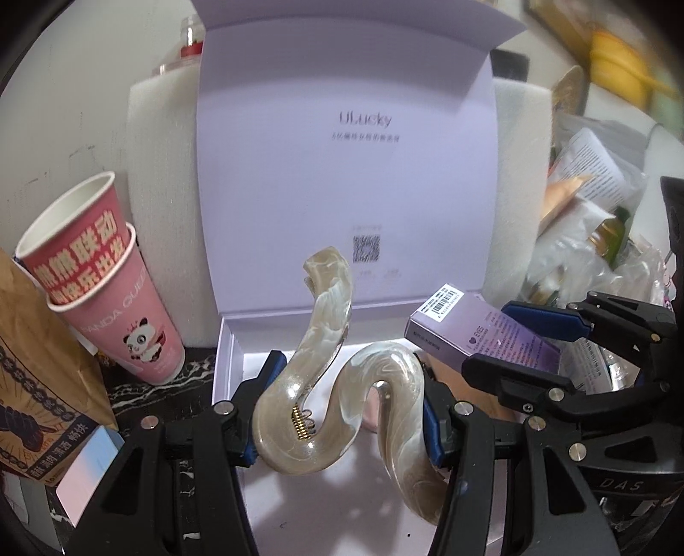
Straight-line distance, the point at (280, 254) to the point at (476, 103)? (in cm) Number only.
19.2

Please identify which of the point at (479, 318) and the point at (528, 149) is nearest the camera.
point at (479, 318)

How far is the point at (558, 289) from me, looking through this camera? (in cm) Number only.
19.6

